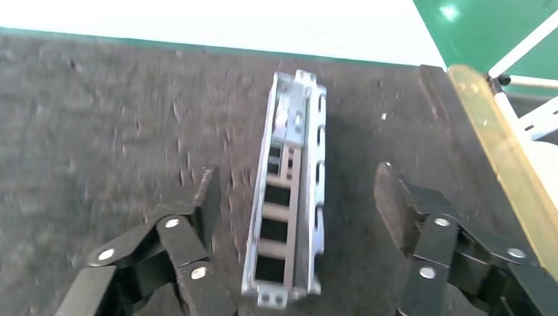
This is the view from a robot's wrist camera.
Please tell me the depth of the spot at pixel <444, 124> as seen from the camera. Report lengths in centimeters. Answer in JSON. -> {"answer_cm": 25.3}
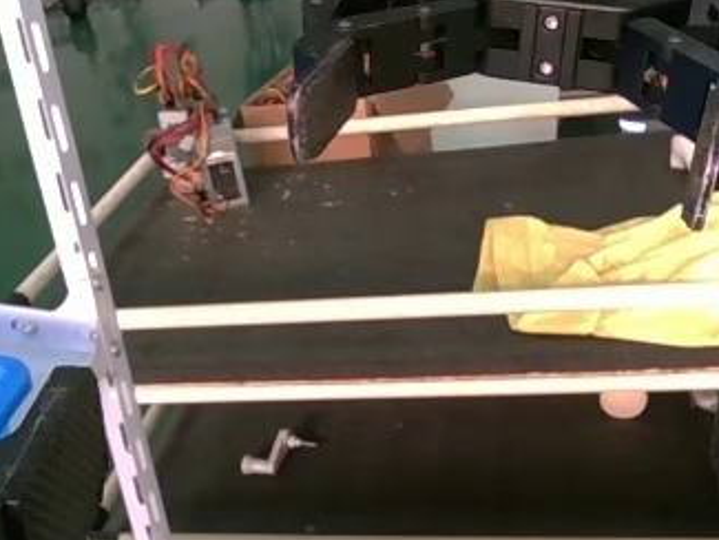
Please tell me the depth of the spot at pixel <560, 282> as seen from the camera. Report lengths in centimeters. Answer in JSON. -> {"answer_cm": 126.7}
